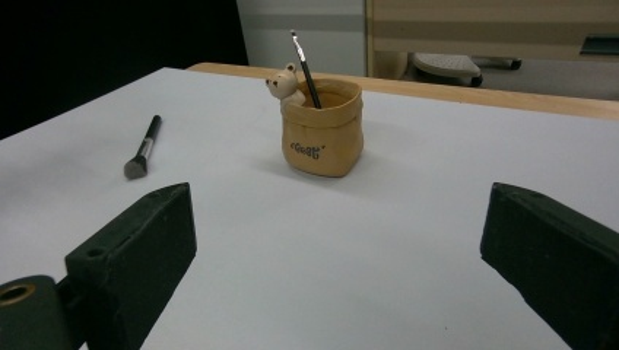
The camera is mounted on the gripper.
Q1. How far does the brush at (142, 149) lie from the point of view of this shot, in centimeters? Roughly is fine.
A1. roughly 39 cm

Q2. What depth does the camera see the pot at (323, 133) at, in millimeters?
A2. roughly 285 mm

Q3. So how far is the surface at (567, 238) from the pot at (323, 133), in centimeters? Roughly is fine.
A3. roughly 23 cm

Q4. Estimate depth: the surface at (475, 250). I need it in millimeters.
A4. roughly 230 mm

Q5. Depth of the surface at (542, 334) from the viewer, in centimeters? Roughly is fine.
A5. roughly 18 cm

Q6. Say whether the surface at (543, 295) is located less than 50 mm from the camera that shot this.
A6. no

